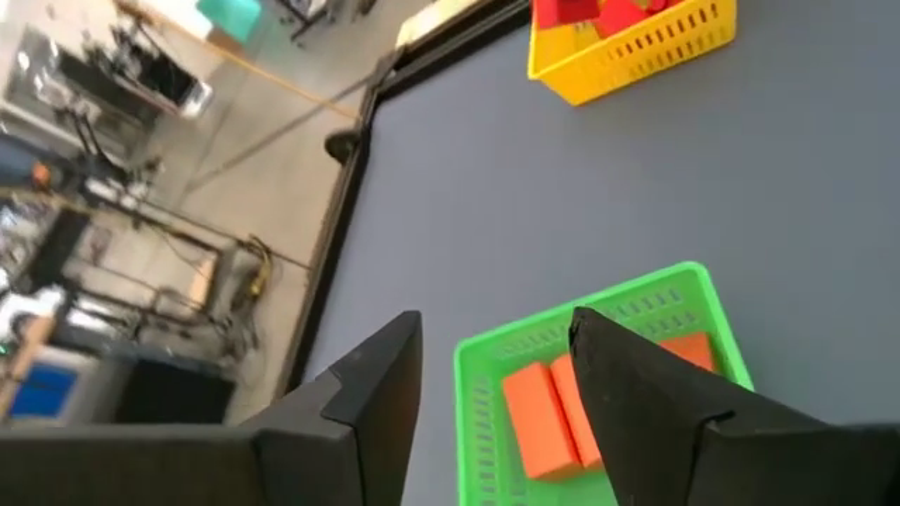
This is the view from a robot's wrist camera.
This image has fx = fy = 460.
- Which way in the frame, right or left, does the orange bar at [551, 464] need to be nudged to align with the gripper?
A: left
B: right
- A
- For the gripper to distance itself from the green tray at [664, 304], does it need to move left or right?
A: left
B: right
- A
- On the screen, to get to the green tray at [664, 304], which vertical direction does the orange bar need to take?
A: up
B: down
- A
